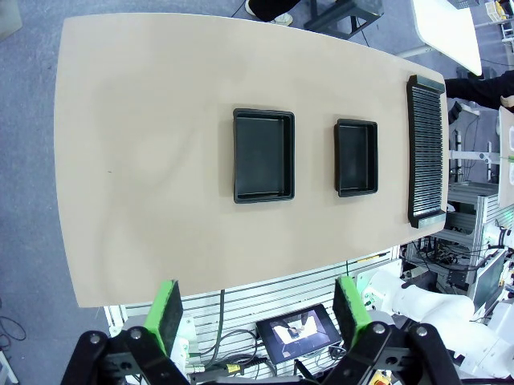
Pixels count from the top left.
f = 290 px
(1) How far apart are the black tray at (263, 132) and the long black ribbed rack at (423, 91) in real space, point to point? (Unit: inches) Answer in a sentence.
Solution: The vector from the black tray at (263, 132) to the long black ribbed rack at (423, 91) has a length of 23.1 inches.
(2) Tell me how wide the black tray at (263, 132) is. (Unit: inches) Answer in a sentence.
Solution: Edge to edge, the black tray at (263, 132) spans 5.0 inches.
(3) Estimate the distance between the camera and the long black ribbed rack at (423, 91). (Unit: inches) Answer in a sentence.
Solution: The estimated depth of the long black ribbed rack at (423, 91) from the camera is 30.8 inches.
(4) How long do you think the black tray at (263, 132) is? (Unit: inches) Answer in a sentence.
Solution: In the real world, the longest dimension of the black tray at (263, 132) is about 7.4 inches.
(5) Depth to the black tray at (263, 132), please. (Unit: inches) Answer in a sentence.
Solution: Measured from the camera, the black tray at (263, 132) is 24.0 inches away.
